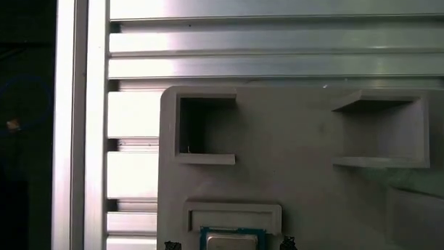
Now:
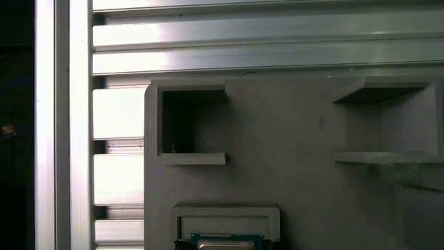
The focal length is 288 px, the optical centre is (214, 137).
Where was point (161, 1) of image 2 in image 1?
[173, 12]
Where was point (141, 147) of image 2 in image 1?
[153, 146]
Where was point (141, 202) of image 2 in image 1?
[152, 196]
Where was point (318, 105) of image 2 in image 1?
[317, 112]
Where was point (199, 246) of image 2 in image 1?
[208, 238]
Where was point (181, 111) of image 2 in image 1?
[191, 115]
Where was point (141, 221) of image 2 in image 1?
[153, 214]
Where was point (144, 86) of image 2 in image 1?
[156, 90]
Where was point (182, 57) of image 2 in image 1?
[191, 64]
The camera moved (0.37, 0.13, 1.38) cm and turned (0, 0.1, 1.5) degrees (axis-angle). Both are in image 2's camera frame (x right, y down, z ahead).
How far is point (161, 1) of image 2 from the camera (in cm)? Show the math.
Same point in image 1: (173, 12)
Lens distortion: small
Corrected for the turn = (173, 12) rotated by (0, -0.1, -1.5) degrees = (169, 13)
Disparity in y = 13 - 1 = 12 px
Pixels from centre = 13 - 137 = -124 px
Depth = (focal length * move down - pixels from centre * move ahead) / disparity = (288 * 0.13 - (-124) * 1.38) / 12 = (37.44 - (-171.12)) / 12 = 208.56 / 12 = 17.4 cm
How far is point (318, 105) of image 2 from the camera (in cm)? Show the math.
Same point in image 1: (317, 112)
Lens distortion: small
Corrected for the turn = (317, 112) rotated by (0, -0.1, -1.5) degrees = (316, 109)
Disparity in y = 109 - 105 = 4 px, too small to triangulate
Depth: about 16.4 cm
